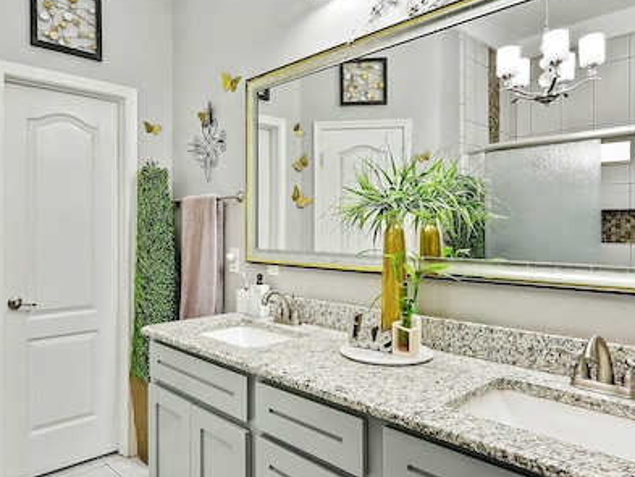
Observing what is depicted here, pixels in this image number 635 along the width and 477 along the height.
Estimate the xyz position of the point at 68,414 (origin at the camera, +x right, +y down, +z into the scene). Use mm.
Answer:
(-1353, 953, 2684)

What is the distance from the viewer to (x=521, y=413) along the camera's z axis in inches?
55.1

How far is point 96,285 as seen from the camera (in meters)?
2.77

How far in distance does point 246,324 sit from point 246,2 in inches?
62.6

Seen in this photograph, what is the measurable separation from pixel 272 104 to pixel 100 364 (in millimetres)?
1729

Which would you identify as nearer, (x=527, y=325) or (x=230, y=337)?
(x=527, y=325)

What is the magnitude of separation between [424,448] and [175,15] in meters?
2.85

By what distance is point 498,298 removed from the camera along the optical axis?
1.64m

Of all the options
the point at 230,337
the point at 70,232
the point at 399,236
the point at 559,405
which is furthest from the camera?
the point at 70,232

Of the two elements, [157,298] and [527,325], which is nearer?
[527,325]

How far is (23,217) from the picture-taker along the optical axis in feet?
8.17

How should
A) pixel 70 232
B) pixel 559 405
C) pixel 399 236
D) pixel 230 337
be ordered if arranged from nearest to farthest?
1. pixel 559 405
2. pixel 399 236
3. pixel 230 337
4. pixel 70 232

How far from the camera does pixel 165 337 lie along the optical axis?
6.42ft

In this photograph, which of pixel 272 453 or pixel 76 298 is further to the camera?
pixel 76 298

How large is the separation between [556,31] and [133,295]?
238 cm

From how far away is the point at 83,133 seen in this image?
2.71 m

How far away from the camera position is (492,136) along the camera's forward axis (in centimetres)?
163

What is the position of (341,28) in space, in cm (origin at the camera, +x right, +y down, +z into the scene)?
(9, -86, 208)

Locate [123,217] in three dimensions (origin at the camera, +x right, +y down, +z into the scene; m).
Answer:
(-1.12, -0.12, 2.85)

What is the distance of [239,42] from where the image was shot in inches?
101

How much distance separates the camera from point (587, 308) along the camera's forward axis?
57.8 inches

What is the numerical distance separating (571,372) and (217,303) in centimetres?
172

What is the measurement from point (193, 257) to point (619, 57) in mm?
2057
